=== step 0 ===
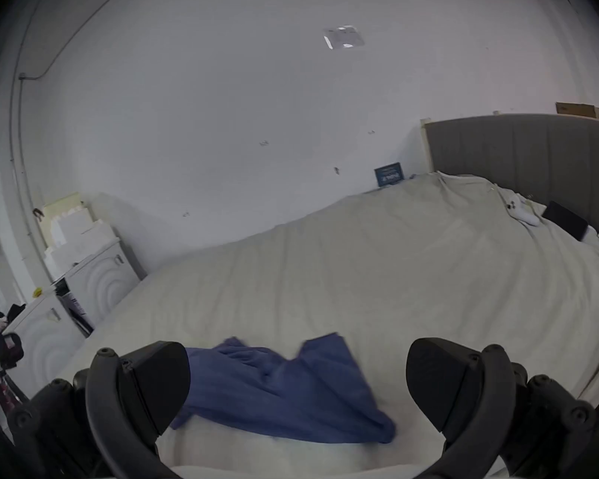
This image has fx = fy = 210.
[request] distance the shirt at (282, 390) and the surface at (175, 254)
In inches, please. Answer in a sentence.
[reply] My estimate is 54.0 inches.
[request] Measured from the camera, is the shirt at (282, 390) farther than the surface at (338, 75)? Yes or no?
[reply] No
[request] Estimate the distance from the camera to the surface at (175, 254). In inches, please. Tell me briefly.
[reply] 53.1 inches or so.
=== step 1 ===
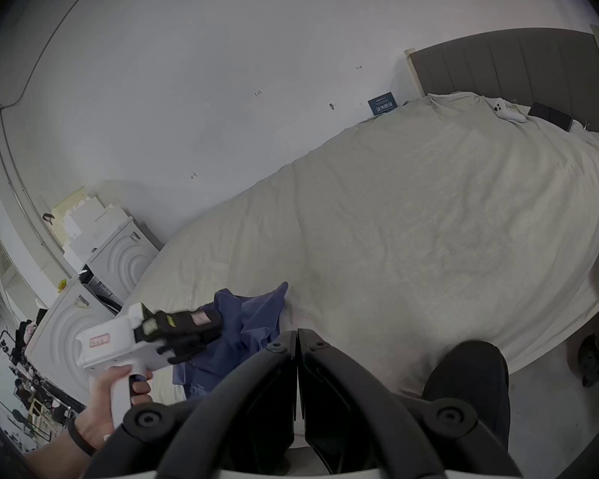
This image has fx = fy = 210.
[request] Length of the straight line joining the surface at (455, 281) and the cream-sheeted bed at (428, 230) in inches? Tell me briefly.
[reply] Approximately 4.4 inches.
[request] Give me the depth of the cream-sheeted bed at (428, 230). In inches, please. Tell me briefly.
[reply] About 12.2 inches.
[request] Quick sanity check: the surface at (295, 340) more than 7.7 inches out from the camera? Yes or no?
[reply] No
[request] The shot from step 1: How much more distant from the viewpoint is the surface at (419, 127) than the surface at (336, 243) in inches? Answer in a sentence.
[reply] The surface at (419, 127) sits 8.4 inches further back.
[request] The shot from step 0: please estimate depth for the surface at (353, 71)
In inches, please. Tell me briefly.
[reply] Estimated at 37.6 inches.
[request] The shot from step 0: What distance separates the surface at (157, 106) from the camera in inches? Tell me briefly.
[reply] Approximately 38.4 inches.
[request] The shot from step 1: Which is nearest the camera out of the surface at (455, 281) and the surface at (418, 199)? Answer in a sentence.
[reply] I'd say the surface at (455, 281).
